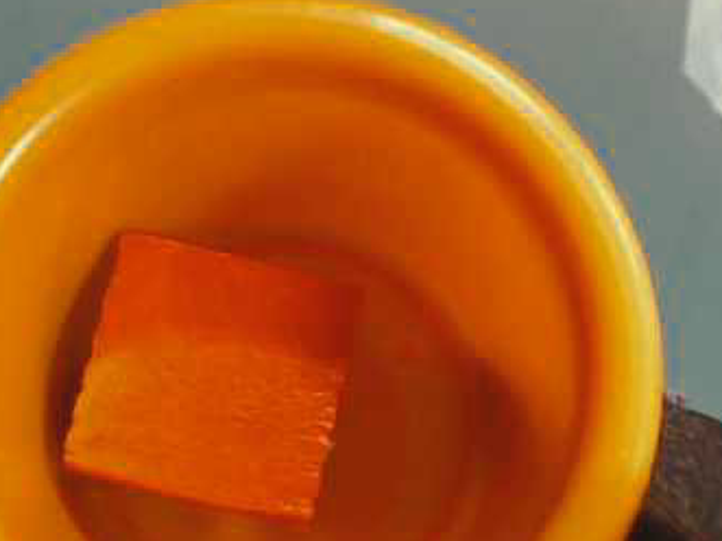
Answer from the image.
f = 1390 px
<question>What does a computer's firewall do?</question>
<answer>Filters network traffic</answer>
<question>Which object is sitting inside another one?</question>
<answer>Block</answer>
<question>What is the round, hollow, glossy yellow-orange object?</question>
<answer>Cup</answer>
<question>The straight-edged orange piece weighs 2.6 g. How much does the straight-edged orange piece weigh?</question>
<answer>2.6 g</answer>
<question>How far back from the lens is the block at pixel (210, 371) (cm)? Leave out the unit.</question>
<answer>12.1</answer>
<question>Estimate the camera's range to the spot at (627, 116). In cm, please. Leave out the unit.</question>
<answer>24.2</answer>
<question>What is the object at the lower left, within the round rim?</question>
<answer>An orange block</answer>
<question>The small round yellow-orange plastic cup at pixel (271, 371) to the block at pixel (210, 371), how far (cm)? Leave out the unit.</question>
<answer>0.5</answer>
